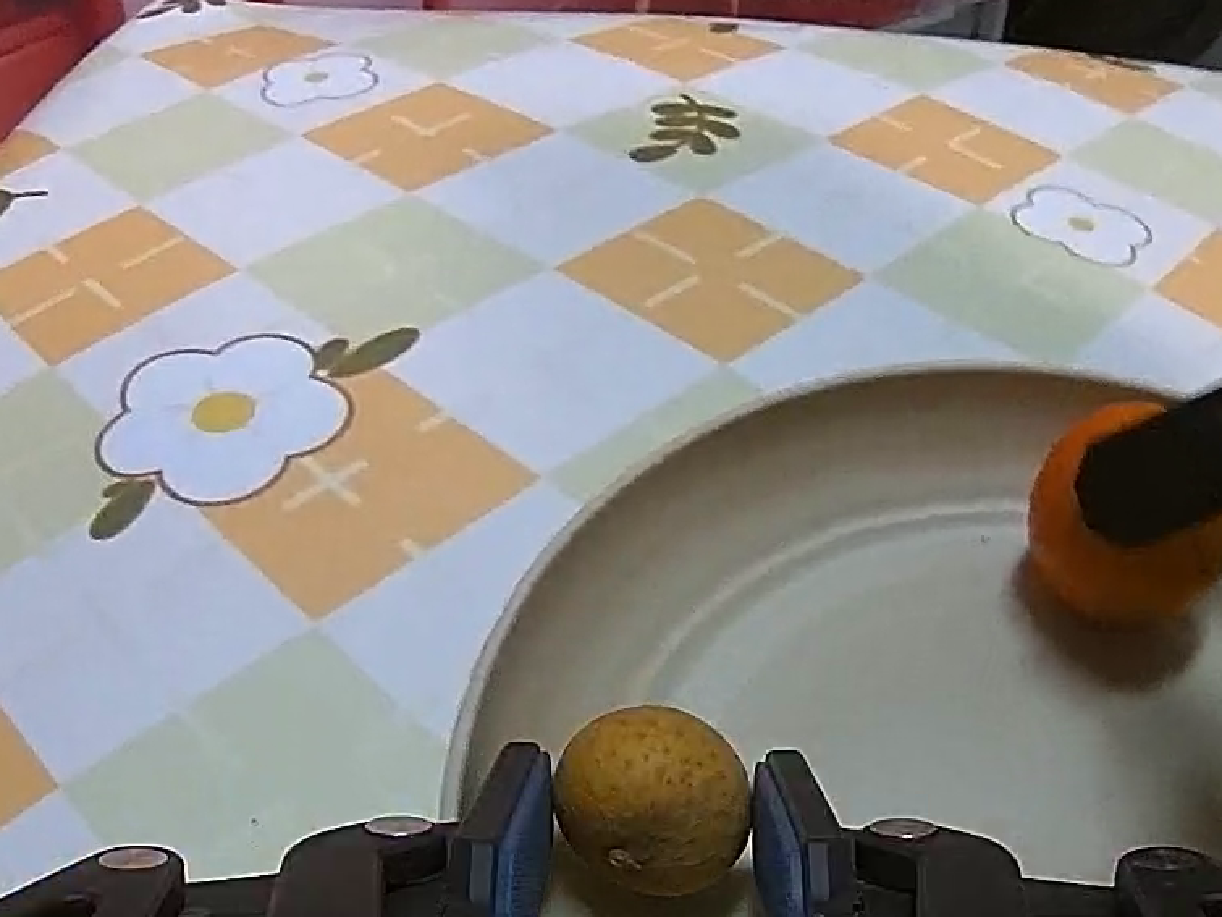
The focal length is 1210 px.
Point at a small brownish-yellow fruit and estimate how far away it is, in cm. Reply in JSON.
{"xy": [647, 786], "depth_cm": 14.8}
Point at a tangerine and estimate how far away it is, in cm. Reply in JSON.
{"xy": [1114, 583], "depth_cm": 19.4}
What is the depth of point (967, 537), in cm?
22.3
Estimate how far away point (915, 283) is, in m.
0.300
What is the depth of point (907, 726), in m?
0.195
